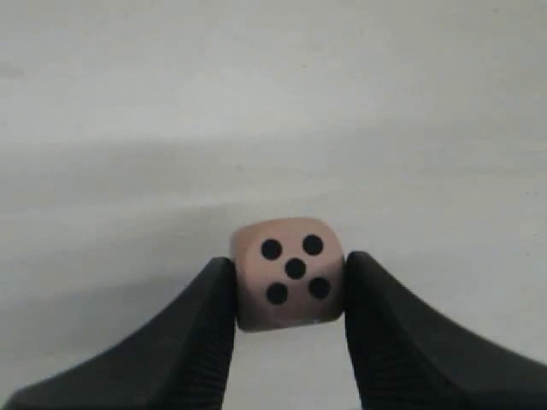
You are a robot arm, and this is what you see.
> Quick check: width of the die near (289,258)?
The true width of the die near (289,258) is 29 mm.
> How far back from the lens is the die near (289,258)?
From the lens, the die near (289,258) is about 115 mm away.
